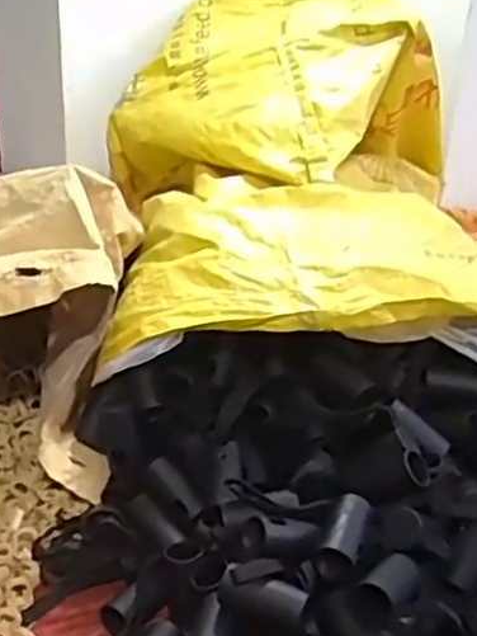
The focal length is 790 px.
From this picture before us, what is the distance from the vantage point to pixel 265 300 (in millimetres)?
670

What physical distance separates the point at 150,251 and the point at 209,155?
18.6cm

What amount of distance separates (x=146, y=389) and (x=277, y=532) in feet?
0.641

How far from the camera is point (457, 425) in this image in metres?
0.674

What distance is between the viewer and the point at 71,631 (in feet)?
1.960

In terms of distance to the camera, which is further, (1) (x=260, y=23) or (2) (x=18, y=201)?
(1) (x=260, y=23)

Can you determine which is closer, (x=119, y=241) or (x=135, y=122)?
(x=119, y=241)

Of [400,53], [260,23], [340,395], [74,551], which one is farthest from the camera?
[260,23]

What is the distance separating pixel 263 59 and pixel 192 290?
14.38 inches

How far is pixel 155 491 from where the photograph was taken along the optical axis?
657 mm

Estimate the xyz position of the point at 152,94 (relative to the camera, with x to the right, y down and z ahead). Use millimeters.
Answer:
(-107, -274, 981)

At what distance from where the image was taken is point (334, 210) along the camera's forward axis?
0.802 m

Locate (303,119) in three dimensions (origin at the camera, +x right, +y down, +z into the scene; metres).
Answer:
(0.071, -0.218, 0.888)

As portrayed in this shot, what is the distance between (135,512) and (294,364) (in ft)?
0.638

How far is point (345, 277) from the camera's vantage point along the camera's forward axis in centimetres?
69.3

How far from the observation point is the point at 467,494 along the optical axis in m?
0.610

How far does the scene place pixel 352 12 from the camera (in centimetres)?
109.5

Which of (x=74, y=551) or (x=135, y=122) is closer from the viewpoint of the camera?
(x=74, y=551)

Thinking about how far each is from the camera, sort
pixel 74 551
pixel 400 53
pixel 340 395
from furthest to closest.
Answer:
pixel 400 53 → pixel 340 395 → pixel 74 551

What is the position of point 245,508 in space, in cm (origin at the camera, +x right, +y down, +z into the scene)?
(0.5, 14.5, 59.3)

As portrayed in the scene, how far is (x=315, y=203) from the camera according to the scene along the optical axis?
805 millimetres

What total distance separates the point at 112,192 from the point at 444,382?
35.2 centimetres

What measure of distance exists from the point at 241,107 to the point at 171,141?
3.53 inches
